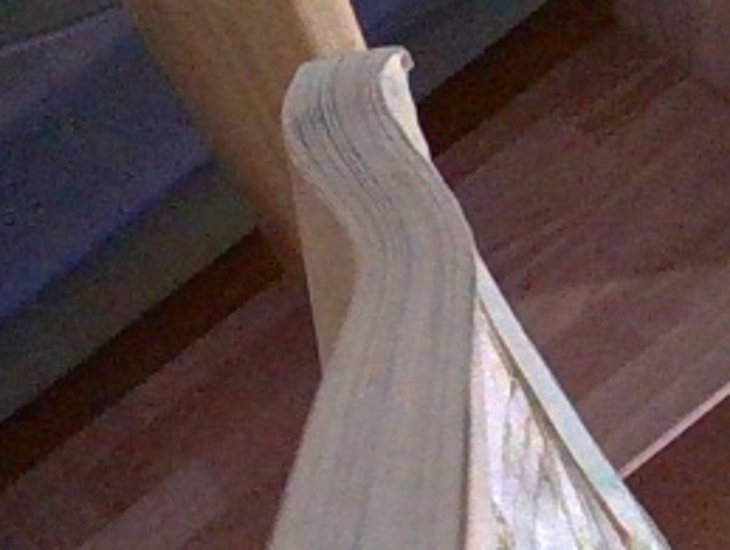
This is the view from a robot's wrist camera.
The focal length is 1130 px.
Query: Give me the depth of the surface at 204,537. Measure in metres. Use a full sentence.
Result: The surface at 204,537 lies at roughly 0.756 m from the camera.
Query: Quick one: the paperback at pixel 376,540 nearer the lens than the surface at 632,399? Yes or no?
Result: Yes
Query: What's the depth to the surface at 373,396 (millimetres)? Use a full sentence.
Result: The distance between the lens and the surface at 373,396 is 77 mm.
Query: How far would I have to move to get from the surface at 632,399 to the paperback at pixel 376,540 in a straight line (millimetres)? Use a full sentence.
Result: The estimated distance from the paperback at pixel 376,540 to the surface at 632,399 is 664 mm.
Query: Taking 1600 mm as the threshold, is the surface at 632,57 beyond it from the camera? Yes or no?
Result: No
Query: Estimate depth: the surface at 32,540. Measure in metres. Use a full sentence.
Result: The camera sees the surface at 32,540 at a depth of 0.797 m.
